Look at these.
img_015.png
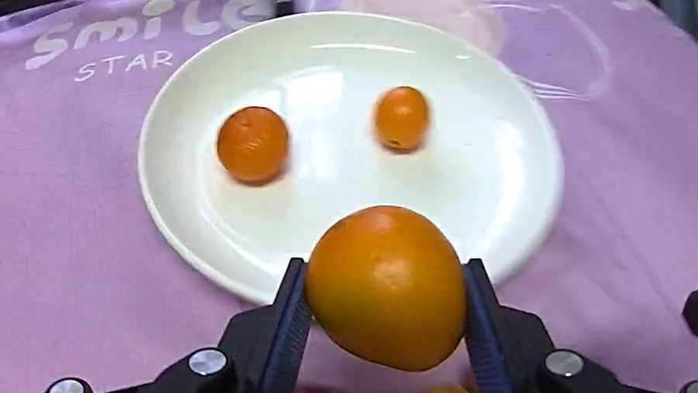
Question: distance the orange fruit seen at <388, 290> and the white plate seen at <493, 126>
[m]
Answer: 0.251m

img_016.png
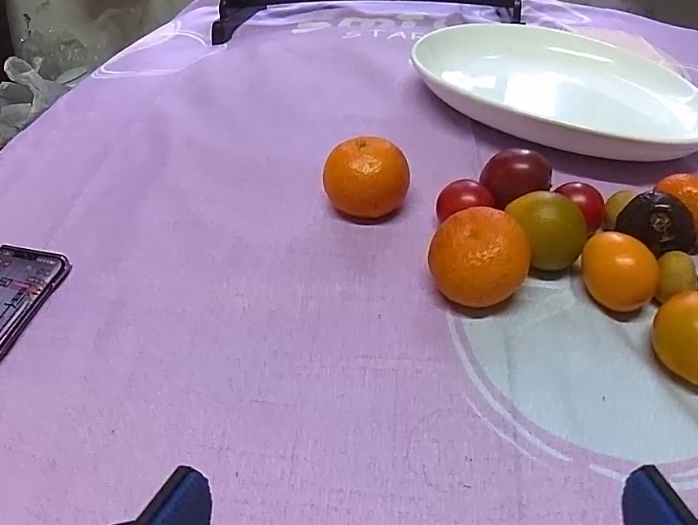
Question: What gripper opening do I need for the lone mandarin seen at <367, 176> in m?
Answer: 0.045m

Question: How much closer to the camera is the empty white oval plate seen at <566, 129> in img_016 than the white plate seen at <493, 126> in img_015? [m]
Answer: 0.057m

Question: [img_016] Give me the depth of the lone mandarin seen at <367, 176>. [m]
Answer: 0.243m

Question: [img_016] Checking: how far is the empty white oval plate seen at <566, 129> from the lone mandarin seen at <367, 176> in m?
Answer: 0.128m

